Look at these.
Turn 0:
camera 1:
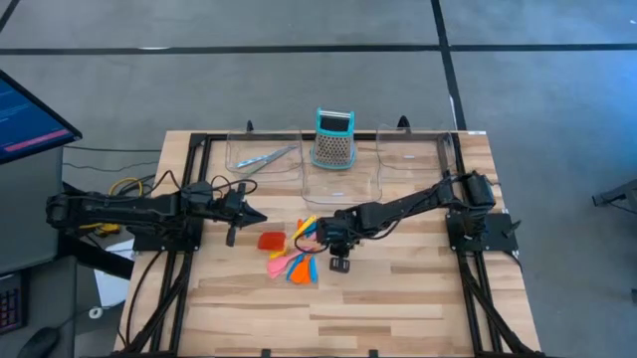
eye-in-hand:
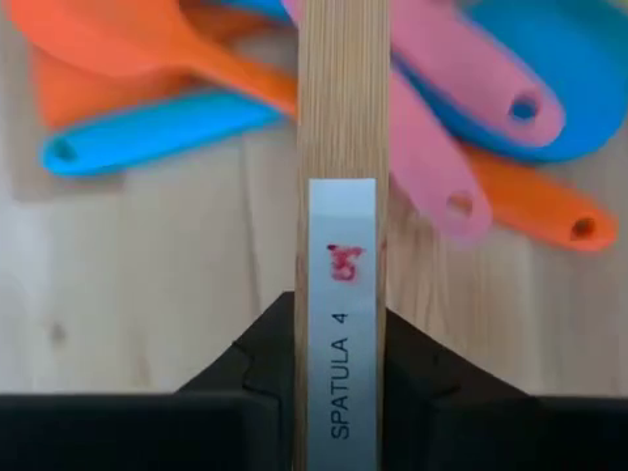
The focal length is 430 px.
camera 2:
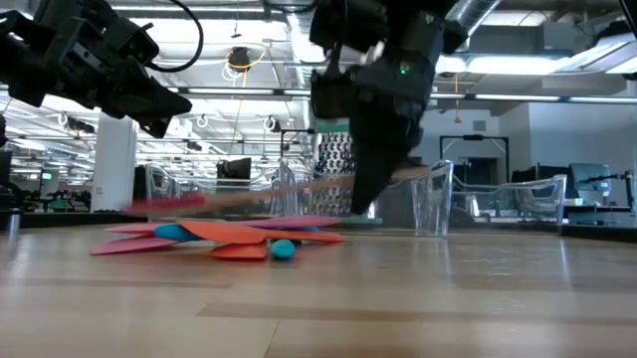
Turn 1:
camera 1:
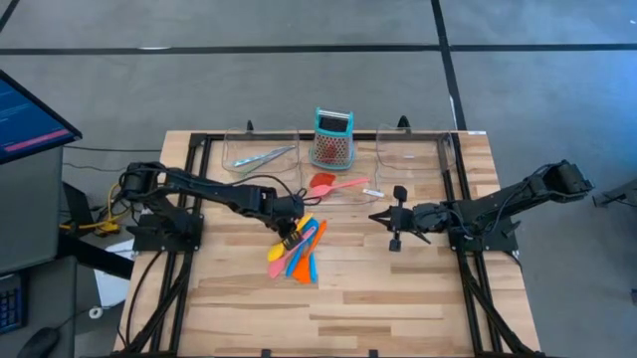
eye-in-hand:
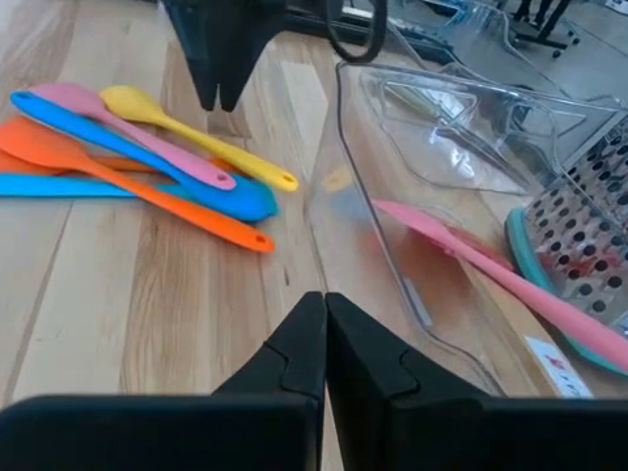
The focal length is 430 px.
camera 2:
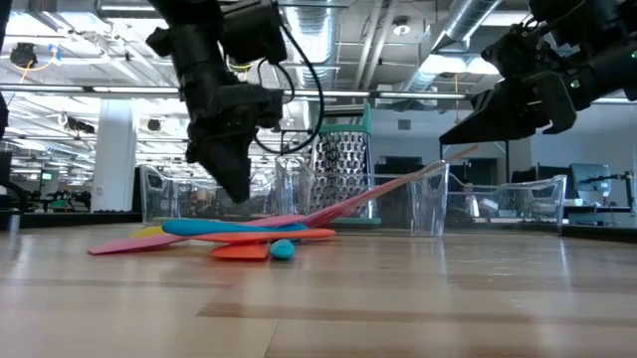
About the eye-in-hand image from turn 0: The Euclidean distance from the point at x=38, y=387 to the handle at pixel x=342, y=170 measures 14.9 cm.
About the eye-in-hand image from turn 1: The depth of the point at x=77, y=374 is 19.4 cm.
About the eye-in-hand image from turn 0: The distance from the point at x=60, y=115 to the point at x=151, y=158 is 3.7 cm.
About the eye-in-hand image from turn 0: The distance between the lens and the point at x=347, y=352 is 7.1 cm.
